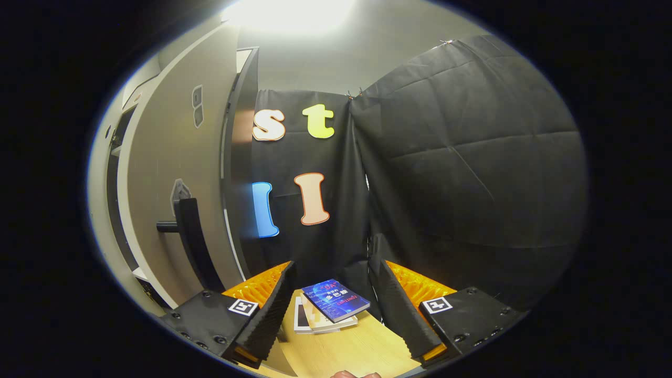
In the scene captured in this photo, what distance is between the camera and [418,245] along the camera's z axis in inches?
24.19

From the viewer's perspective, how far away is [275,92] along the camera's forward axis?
2.570ft

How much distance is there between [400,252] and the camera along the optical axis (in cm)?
69.7

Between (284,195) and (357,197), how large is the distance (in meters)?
0.367

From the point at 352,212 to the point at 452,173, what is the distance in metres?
0.547

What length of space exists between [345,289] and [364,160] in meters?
0.688

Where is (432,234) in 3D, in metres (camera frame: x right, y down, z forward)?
(0.363, 0.182, 0.562)

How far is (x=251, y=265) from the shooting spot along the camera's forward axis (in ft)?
0.941

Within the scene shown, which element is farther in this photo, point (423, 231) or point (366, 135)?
point (366, 135)

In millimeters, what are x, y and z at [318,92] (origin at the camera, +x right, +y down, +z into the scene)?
(-123, -738, 921)

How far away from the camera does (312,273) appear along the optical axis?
82.4cm

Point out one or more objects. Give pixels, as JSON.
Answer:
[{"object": "wooden table", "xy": [346, 352]}]

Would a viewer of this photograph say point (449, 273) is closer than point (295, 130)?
Yes

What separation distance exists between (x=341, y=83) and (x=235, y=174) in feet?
3.796

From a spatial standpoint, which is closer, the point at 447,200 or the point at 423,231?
the point at 447,200

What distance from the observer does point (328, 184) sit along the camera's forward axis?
0.891 meters

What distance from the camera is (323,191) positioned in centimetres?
87.2

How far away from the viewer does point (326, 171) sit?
88.8 centimetres
